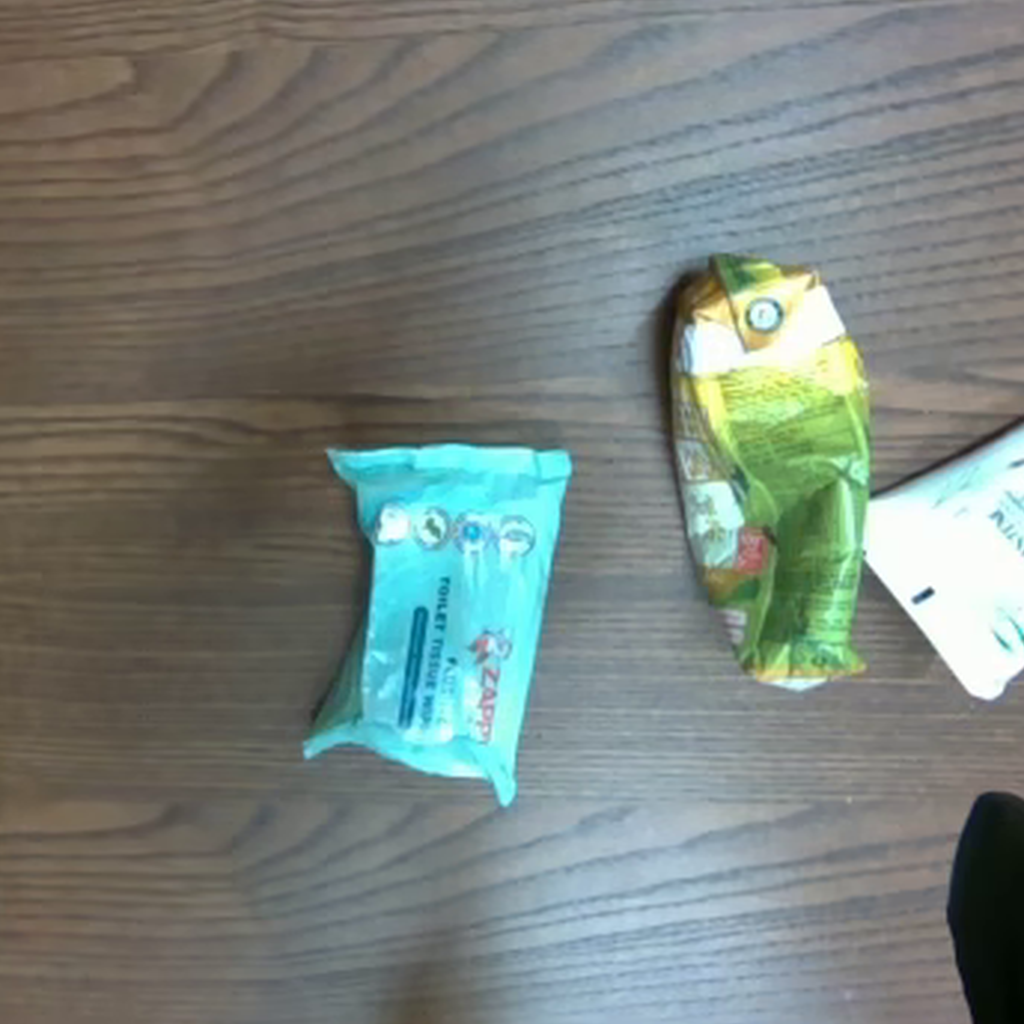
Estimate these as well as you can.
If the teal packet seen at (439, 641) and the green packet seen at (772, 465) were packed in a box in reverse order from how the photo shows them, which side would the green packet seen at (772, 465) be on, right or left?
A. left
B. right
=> A. left
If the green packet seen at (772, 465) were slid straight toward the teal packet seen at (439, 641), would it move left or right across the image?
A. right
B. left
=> B. left
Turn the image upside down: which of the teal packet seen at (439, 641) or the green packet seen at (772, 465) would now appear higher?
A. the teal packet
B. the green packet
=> A. the teal packet
